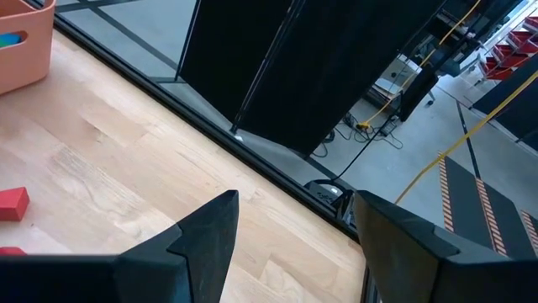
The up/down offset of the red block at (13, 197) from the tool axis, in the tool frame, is 8.4 cm down.
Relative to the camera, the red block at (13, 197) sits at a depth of 27.5 cm.
